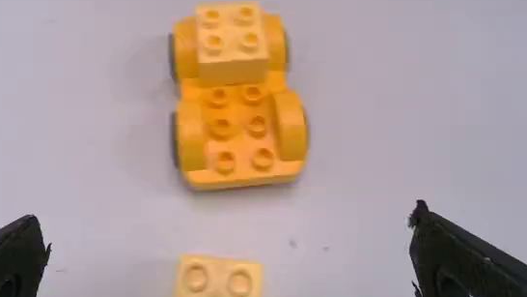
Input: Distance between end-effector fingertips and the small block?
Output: 5.1 cm
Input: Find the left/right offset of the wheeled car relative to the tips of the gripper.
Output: right by 0.5 cm
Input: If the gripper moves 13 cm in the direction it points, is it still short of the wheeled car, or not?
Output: nope
